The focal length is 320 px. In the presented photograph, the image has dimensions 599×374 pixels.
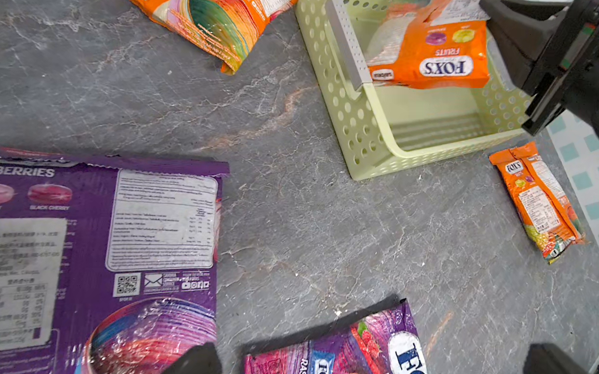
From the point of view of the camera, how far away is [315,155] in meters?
0.317

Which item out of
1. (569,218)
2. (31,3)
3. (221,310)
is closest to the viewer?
(221,310)

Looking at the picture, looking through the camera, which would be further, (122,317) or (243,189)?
(243,189)

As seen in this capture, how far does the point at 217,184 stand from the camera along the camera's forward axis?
0.259m

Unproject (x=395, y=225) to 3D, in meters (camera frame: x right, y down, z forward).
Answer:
(0.102, 0.038, 0.326)

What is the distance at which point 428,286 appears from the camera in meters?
0.319

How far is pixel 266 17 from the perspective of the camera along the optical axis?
0.313 m

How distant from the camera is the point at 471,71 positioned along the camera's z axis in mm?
255

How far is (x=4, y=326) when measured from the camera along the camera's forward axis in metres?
0.189

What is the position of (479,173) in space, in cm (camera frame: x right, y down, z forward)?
(25.1, -1.8, 40.8)

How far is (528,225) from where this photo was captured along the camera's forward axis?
0.396 m

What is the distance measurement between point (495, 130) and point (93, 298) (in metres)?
0.472

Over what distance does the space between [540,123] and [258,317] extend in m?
0.256

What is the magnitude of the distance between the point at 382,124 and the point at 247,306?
16.5 centimetres

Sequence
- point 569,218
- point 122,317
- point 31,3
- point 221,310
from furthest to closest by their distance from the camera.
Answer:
point 569,218 → point 31,3 → point 221,310 → point 122,317

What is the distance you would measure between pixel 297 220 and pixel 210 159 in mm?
85

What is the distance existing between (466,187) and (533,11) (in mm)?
213

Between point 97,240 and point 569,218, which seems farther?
point 569,218

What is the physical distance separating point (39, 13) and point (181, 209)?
0.167 m

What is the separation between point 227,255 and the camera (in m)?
0.261

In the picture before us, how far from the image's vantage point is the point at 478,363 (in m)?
0.311

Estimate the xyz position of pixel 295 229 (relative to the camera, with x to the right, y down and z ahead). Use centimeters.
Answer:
(0.0, 3.4, 28.6)
